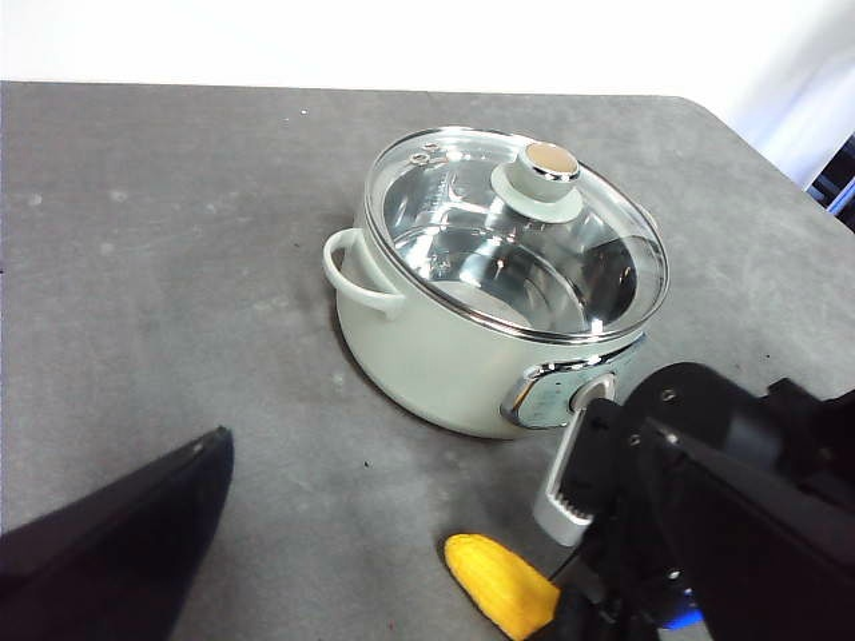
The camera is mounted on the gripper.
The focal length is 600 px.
<question>How far are the pincers' tips from the corn?
A) 10.5 inches B) 6.4 inches C) 3.9 inches</question>
<answer>A</answer>
<question>how far do I still have to push forward to be even with the pot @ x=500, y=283
A) 16.6 inches B) 34.5 inches C) 23.9 inches</question>
<answer>A</answer>
<question>For alignment with the pot, would you move the gripper left or right?
A) left B) right</question>
<answer>B</answer>
